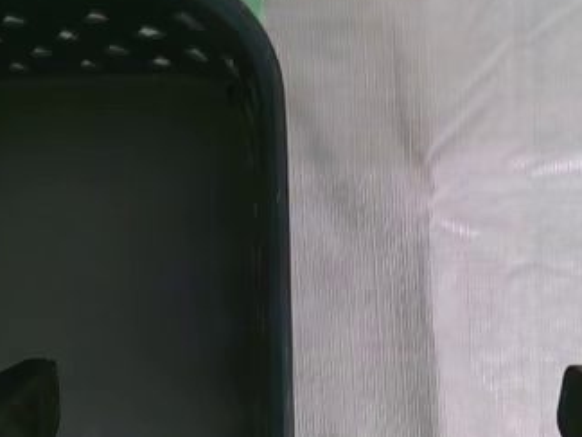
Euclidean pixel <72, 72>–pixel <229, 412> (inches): 4
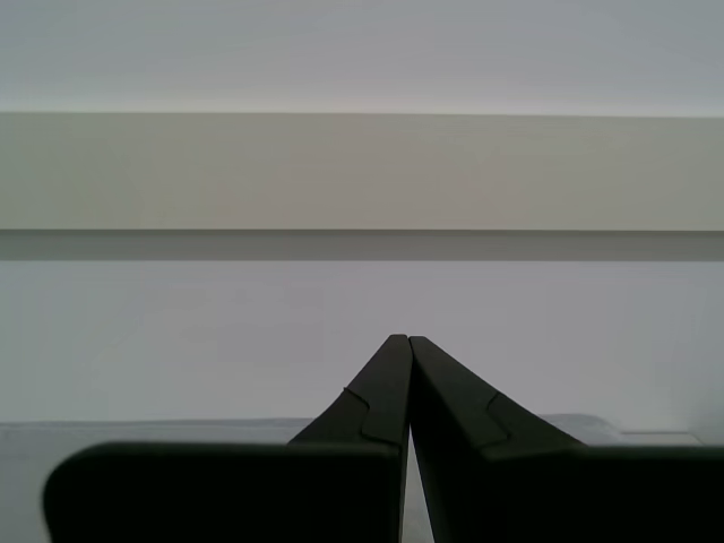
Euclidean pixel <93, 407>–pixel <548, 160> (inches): 25
